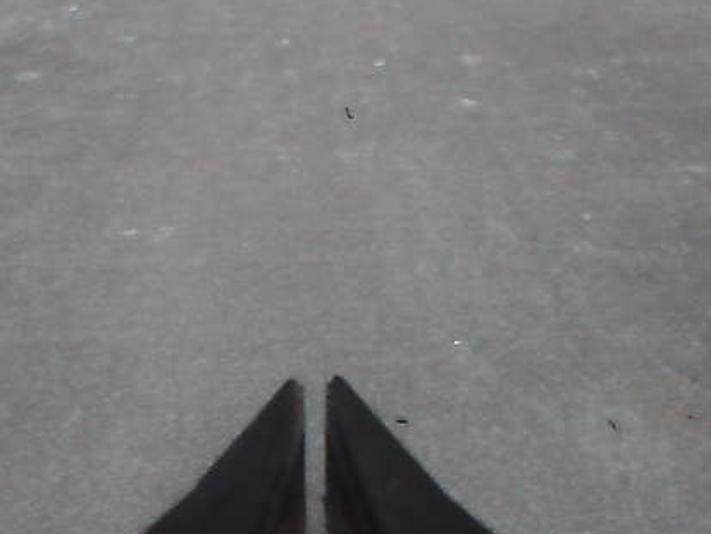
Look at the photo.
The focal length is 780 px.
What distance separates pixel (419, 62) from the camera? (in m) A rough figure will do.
0.54

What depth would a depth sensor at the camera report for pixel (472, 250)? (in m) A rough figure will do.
0.36

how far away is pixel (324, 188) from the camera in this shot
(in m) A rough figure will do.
0.40

